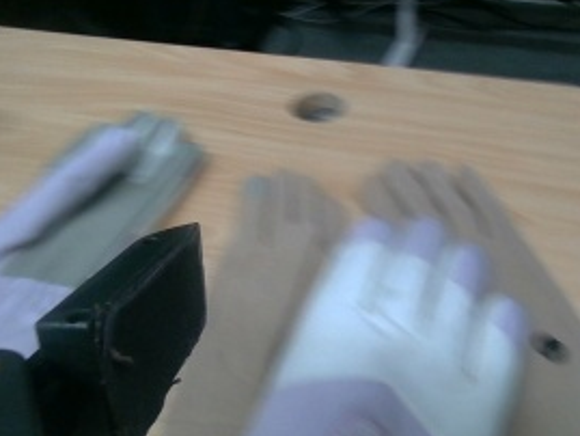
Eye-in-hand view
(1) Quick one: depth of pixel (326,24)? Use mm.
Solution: ~1893 mm.
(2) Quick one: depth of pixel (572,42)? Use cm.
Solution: ~153.8 cm.
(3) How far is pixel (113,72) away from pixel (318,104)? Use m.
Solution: ~0.235 m.
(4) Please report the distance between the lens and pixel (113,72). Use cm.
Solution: ~52.6 cm.
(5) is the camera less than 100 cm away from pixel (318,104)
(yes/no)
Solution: Yes.
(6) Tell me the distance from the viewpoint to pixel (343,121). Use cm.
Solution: ~41.4 cm.
